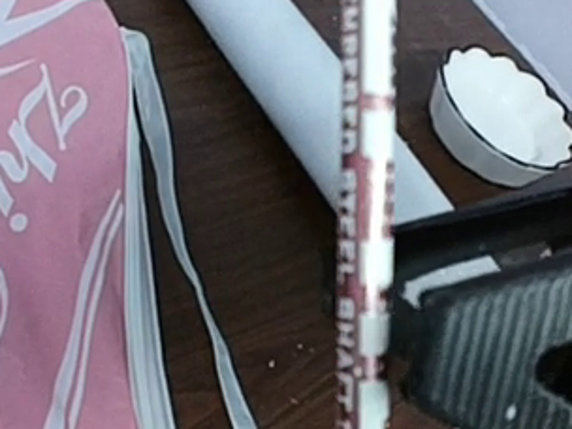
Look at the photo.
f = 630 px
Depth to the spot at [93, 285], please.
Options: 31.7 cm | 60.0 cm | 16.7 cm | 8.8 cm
31.7 cm
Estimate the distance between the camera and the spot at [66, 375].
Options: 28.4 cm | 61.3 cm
28.4 cm
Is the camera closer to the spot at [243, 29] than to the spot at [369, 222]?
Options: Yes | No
No
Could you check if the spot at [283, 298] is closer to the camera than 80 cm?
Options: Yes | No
Yes
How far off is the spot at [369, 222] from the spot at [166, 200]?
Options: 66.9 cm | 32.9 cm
32.9 cm
